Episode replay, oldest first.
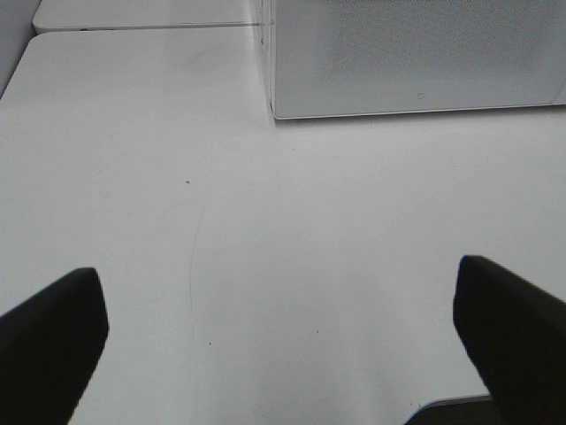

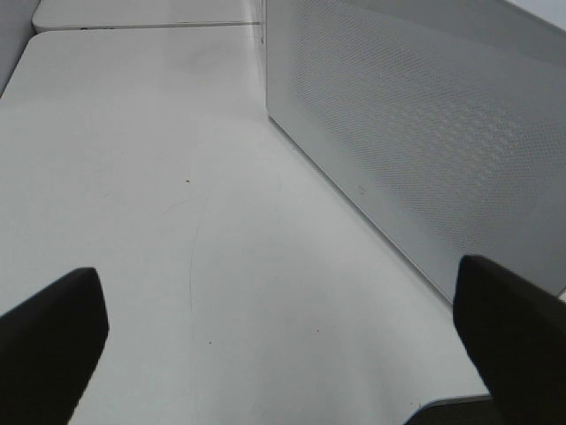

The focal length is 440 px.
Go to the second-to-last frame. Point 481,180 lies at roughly 48.6 centimetres from the camera.
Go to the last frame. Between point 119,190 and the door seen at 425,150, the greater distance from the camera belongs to point 119,190.
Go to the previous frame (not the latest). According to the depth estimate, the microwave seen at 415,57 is 48.4 centimetres from the camera.
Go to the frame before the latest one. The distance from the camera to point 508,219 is 45.2 centimetres.
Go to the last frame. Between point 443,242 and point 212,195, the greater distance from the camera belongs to point 212,195.
